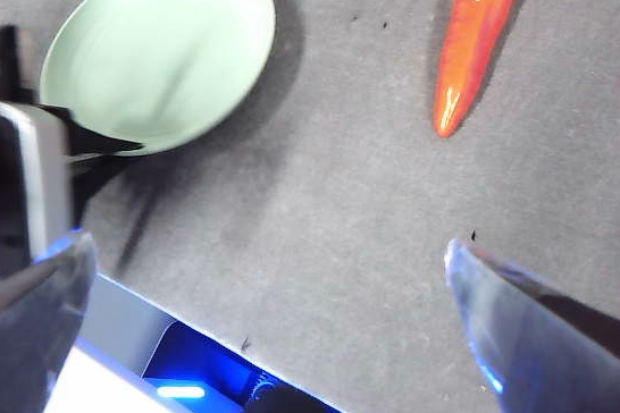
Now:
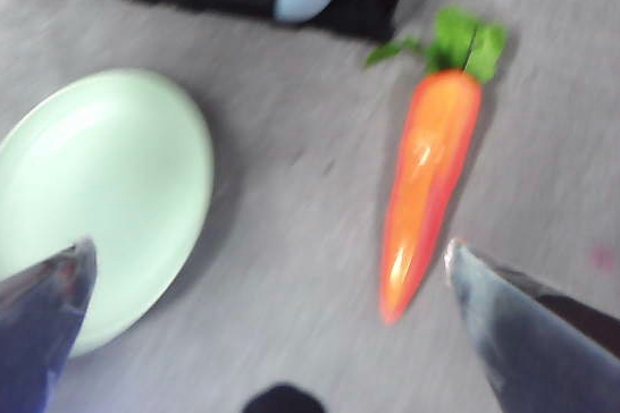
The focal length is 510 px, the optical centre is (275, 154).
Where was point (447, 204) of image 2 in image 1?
[493, 48]
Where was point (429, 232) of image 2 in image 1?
[480, 63]
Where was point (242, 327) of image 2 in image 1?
[308, 157]
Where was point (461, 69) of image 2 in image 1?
out of view
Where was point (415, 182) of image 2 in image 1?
[468, 21]
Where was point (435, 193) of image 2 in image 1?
[486, 30]
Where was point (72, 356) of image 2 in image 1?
on the gripper
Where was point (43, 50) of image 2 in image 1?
out of view
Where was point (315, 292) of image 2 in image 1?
[373, 125]
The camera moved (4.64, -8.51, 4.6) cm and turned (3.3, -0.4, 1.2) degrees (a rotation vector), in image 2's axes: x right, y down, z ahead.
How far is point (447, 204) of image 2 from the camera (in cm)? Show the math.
In image 1: (493, 48)
Lens distortion: small
Without the rotation = (493, 48) rotated by (-3.3, 0.4, -1.2) degrees = (493, 74)
Parallax in y = 74 - 204 = -130 px
Pixels from centre = 74 - 154 = -80 px
Depth = (focal length × move down - pixels from centre × move ahead) / parallax = (510 × (-8.51) - (-80) × 4.6) / (-130) = (-4340.1 - (-368)) / (-130) = -3972.1 / (-130) = 30.6 cm
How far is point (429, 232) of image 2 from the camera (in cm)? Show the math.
In image 1: (480, 63)
Lens distortion: small
Without the rotation = (480, 63) rotated by (-3.3, 0.4, -1.2) degrees = (481, 89)
Parallax in y = 89 - 232 = -143 px
Pixels from centre = 89 - 154 = -65 px
Depth = (focal length × move down - pixels from centre × move ahead) / parallax = (510 × (-8.51) - (-65) × 4.6) / (-143) = (-4340.1 - (-299)) / (-143) = -4041.1 / (-143) = 28.3 cm
